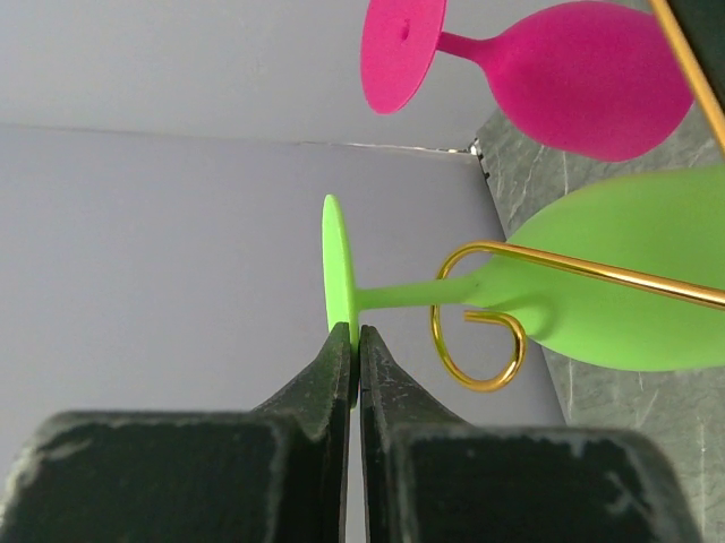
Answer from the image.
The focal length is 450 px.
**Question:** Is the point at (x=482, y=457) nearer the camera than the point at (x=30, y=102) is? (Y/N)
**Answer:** Y

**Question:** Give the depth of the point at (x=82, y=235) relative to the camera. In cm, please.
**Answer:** about 39.4 cm

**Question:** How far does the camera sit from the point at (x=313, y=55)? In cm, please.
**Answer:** about 41.9 cm

